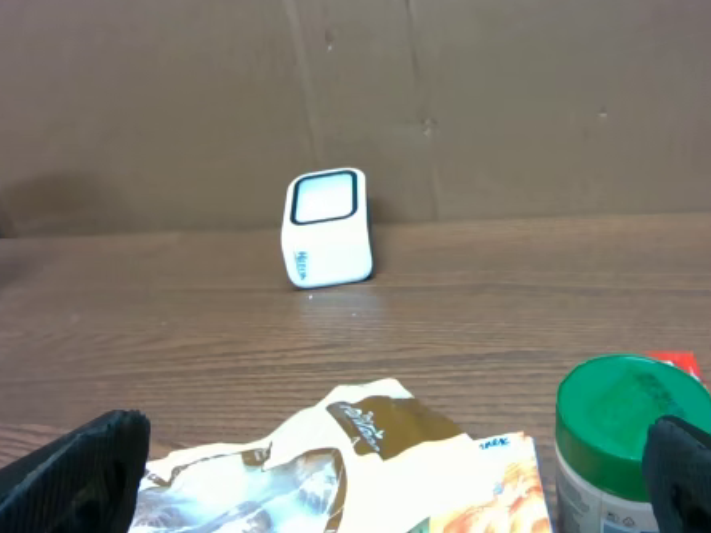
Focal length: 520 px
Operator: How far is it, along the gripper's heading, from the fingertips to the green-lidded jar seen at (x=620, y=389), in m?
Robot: 0.110 metres
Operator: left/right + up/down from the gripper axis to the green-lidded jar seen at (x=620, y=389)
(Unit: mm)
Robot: Right 97 millimetres and down 80 millimetres
